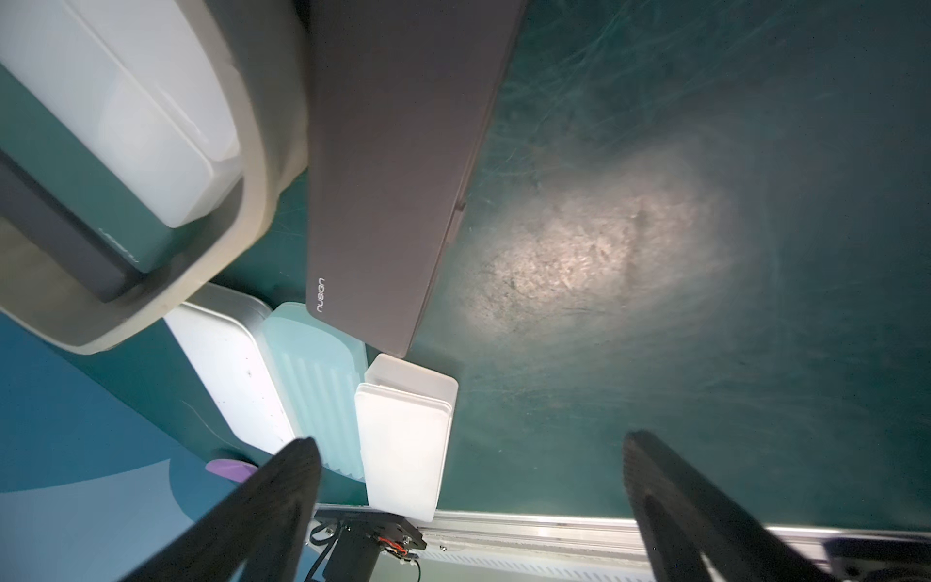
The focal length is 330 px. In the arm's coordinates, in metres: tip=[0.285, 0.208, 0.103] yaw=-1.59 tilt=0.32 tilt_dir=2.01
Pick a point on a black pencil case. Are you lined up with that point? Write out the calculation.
Black pencil case: pixel (393, 176)
Where the gripper would land: (519, 274)
Offset right in the image ≈ -0.054 m
Offset up in the image ≈ 0.051 m
Image right, in the arm's axes = (cos(yaw), sin(yaw)) = (cos(-1.59), sin(-1.59)) = (-0.019, -1.000)
Image up, in the arm's axes = (-sin(yaw), cos(yaw)) = (1.000, -0.019)
Move = offset right · image right + offset up · image up = -0.054 · (-0.019, -1.000) + 0.051 · (1.000, -0.019) = (0.052, 0.053) m
Goal = tip + move = (0.285, 0.208) + (0.052, 0.053) = (0.337, 0.261) m
Length of the move = √(0.052² + 0.053²) = 0.074 m
Lined up (within 0.02 m)? 0.074 ≥ 0.02, so no
